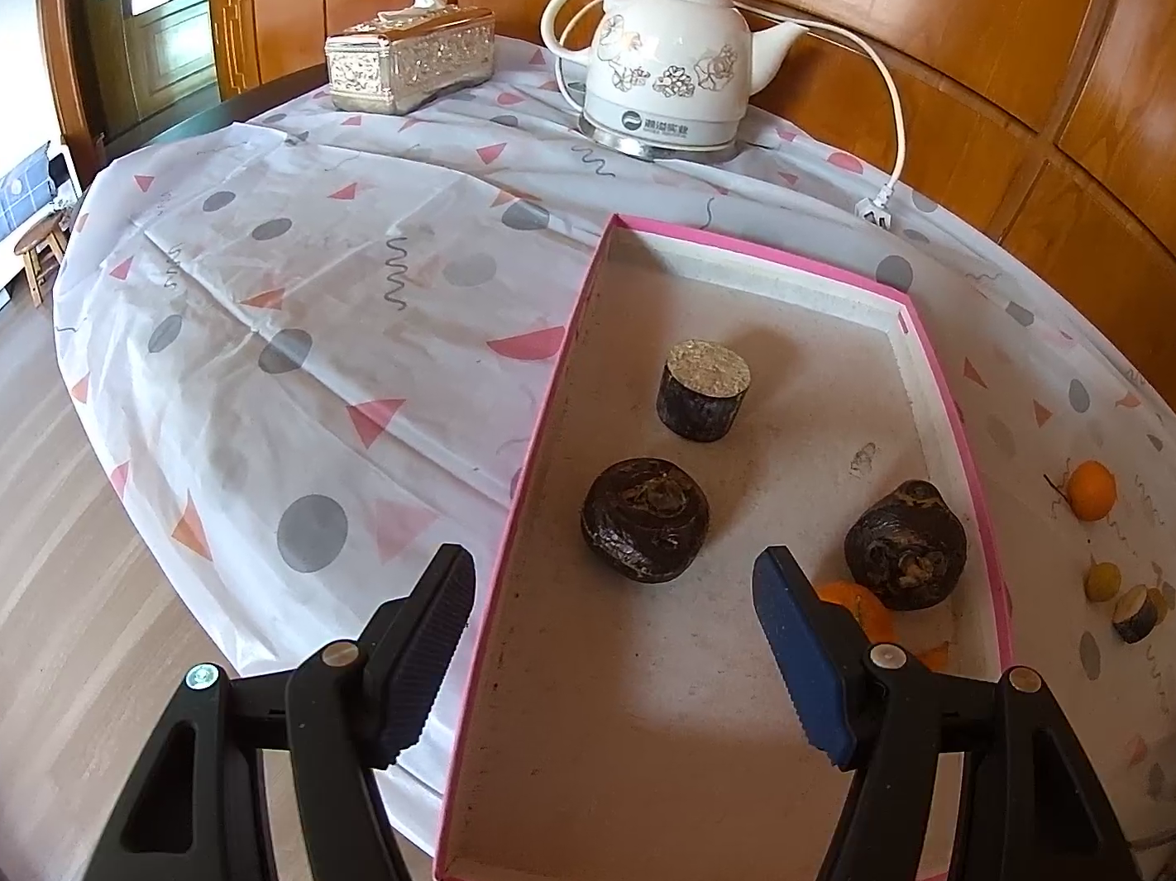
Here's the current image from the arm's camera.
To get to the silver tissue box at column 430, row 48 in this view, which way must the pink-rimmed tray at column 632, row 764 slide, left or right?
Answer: left
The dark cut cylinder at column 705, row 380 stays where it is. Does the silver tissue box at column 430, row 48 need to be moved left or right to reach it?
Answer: right
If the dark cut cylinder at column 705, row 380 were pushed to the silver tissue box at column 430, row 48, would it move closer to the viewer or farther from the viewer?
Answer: farther
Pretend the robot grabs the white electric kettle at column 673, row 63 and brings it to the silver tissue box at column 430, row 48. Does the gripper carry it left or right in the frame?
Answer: left
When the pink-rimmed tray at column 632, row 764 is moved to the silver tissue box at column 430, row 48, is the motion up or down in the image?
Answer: up
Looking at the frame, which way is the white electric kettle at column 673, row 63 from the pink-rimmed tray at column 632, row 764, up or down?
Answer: up
